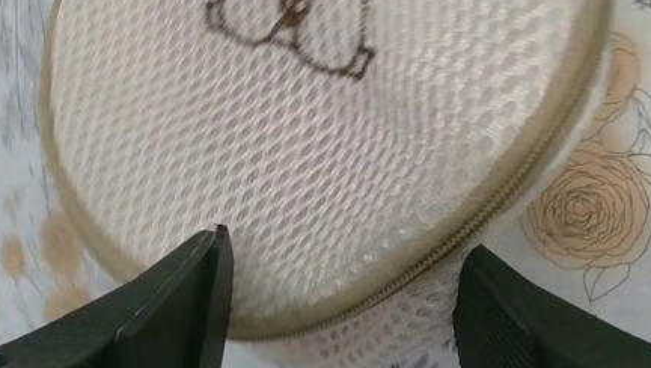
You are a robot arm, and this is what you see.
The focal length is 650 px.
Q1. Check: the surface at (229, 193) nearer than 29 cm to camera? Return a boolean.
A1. True

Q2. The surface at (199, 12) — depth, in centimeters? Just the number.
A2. 18.2

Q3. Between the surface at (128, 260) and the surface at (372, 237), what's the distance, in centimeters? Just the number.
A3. 7.0

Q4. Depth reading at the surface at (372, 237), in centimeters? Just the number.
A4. 14.2

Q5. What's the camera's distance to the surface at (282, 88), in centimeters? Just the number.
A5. 16.4

